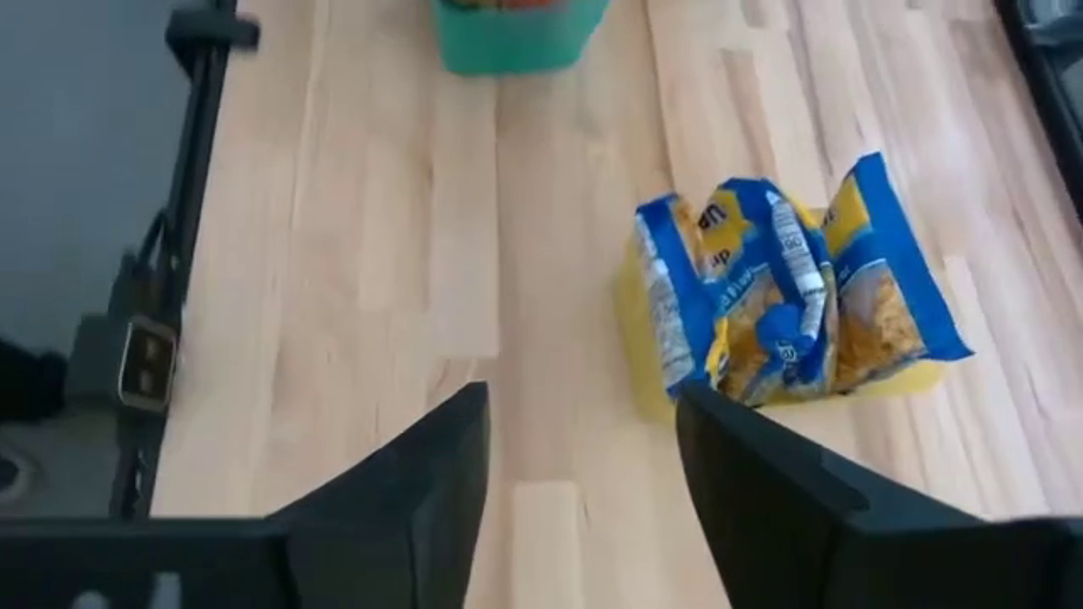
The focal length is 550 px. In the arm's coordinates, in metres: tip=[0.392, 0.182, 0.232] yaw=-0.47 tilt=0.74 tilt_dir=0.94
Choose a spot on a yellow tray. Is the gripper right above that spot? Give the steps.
Yellow tray: at (630, 313)
Where the gripper would land: (499, 481)
Offset right in the image ≈ 0.081 m
Offset up in the image ≈ 0.103 m
Image right, in the arm's axes = (cos(yaw), sin(yaw)) = (cos(-0.47), sin(-0.47)) = (0.892, -0.453)
Image up, in the arm's axes = (-sin(yaw), cos(yaw)) = (0.453, 0.892)
Move = offset right × image right + offset up × image up = 0.081 × (0.892, -0.453) + 0.103 × (0.453, 0.892) = (0.119, 0.055) m
New position = tip + move = (0.392, 0.182) + (0.119, 0.055) = (0.511, 0.237) m
Distance to move = √(0.119² + 0.055²) = 0.131 m
Lined up (within 0.02 m)? 0.131 ≥ 0.02, so no
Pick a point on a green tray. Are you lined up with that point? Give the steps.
Green tray: at (520, 41)
Where the gripper would land: (499, 481)
Offset right in the image ≈ 0.005 m
Offset up in the image ≈ 0.306 m
Image right, in the arm's axes = (cos(yaw), sin(yaw)) = (cos(-0.47), sin(-0.47)) = (0.892, -0.453)
Image up, in the arm's axes = (-sin(yaw), cos(yaw)) = (0.453, 0.892)
Move = offset right × image right + offset up × image up = 0.005 × (0.892, -0.453) + 0.306 × (0.453, 0.892) = (0.143, 0.271) m
New position = tip + move = (0.392, 0.182) + (0.143, 0.271) = (0.535, 0.453) m
Distance to move = √(0.143² + 0.271²) = 0.306 m
Lined up (within 0.02 m)? 0.306 ≥ 0.02, so no
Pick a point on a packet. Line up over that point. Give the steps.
Packet: at (897, 323)
Where the gripper would land: (499, 481)
Offset right in the image ≈ 0.201 m
Offset up in the image ≈ 0.074 m
Image right, in the arm's axes = (cos(yaw), sin(yaw)) = (cos(-0.47), sin(-0.47)) = (0.892, -0.453)
Image up, in the arm's axes = (-sin(yaw), cos(yaw)) = (0.453, 0.892)
Move = offset right × image right + offset up × image up = 0.201 × (0.892, -0.453) + 0.074 × (0.453, 0.892) = (0.213, -0.025) m
New position = tip + move = (0.392, 0.182) + (0.213, -0.025) = (0.605, 0.157) m
Distance to move = √(0.213² + (-0.025)²) = 0.214 m
Already lined up (within 0.02 m)? 0.214 ≥ 0.02, so no
